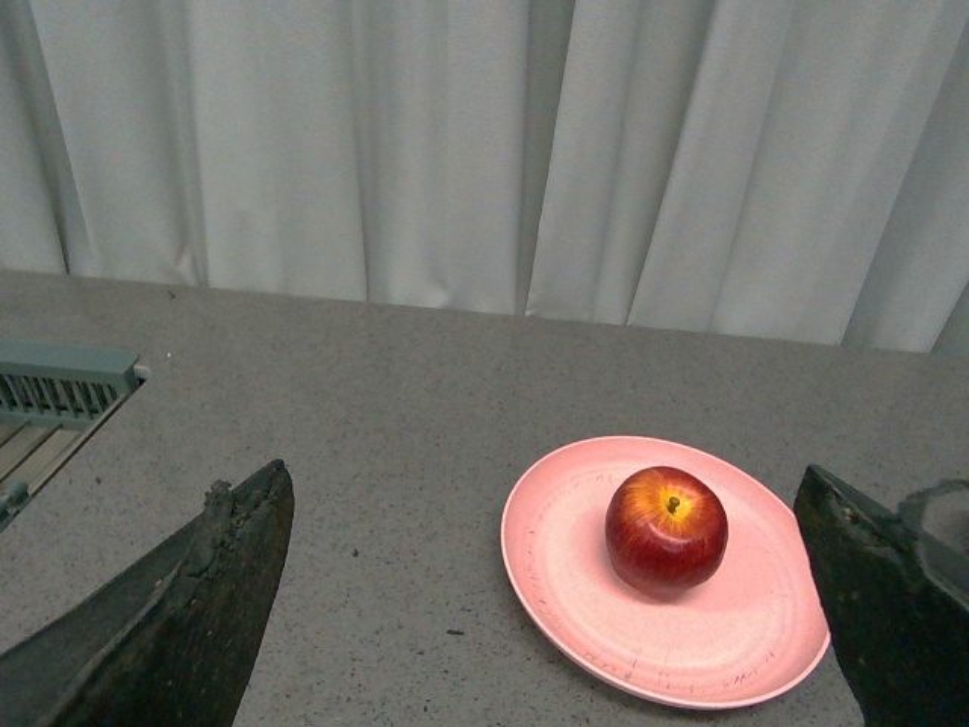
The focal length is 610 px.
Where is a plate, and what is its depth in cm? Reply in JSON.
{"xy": [745, 635], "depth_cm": 39.3}
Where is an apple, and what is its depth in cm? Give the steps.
Position in the image: (663, 515)
Edges: (666, 467), (666, 592)
Size in pixels = 592 - 467 = 125 px
True size: about 8.2 cm
Distance from the camera = focal length * true size / size in pixels = 610 * 8.2 / 125 = 40.0 cm
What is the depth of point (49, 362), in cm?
61.5
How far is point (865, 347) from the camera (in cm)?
75.7
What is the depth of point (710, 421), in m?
0.60
